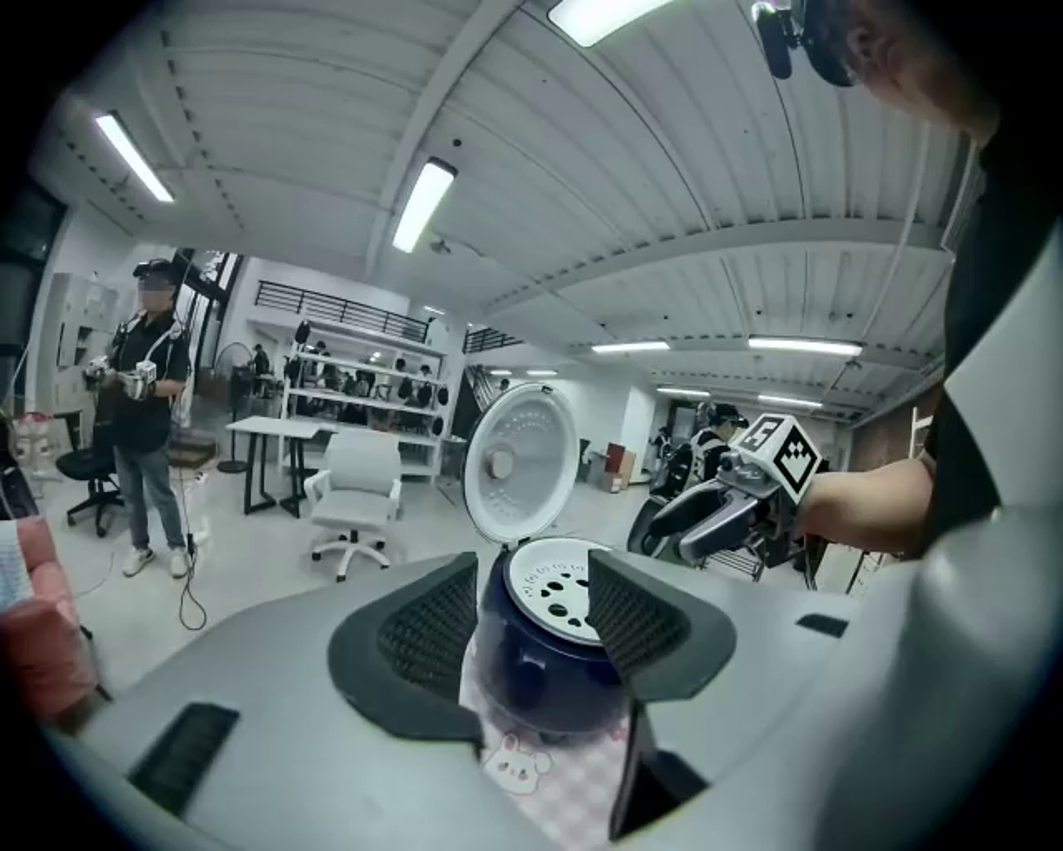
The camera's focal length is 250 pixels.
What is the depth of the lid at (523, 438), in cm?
40.7
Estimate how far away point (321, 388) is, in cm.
266.9
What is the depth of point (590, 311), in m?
3.44
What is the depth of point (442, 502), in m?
2.81
